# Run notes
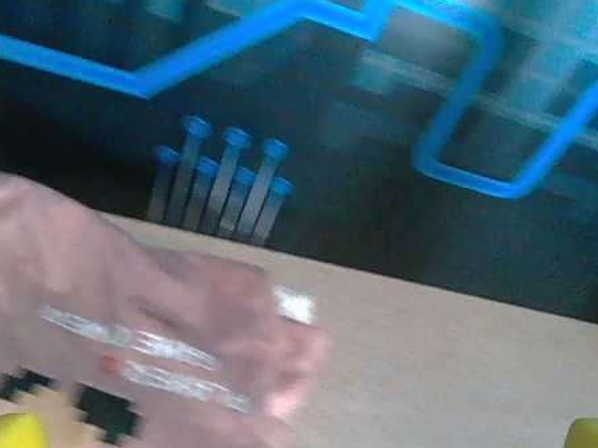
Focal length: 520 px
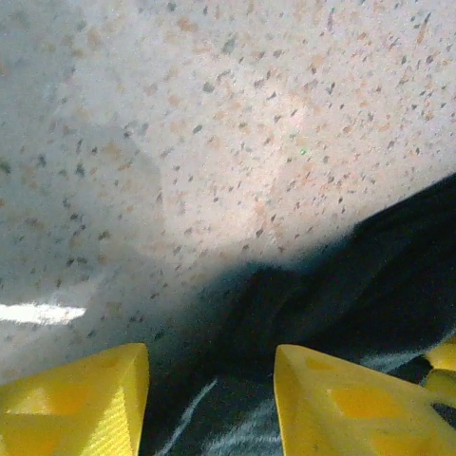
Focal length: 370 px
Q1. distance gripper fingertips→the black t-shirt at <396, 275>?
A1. 9.3 centimeters.

